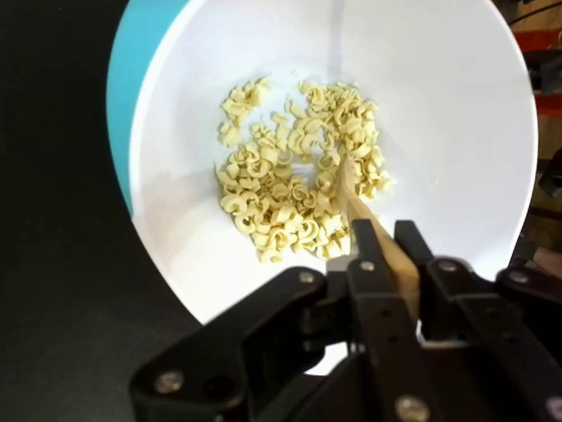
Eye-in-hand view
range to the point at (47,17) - 34 centimeters.
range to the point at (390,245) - 15 centimeters.
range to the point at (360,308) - 10 centimeters.
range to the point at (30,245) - 37 centimeters.
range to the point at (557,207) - 162 centimeters.
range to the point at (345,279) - 13 centimeters.
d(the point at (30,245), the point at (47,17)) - 18 centimeters.
